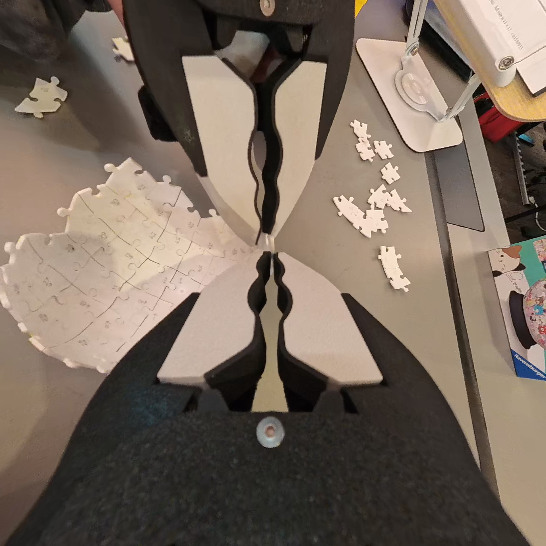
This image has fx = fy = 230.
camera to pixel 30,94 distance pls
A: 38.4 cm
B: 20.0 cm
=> B: 20.0 cm
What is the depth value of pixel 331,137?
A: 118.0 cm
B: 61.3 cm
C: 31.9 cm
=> C: 31.9 cm
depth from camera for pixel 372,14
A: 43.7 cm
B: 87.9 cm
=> A: 43.7 cm
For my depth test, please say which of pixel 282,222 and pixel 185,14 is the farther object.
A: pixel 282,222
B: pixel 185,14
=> A: pixel 282,222
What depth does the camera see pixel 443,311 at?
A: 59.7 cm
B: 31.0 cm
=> B: 31.0 cm
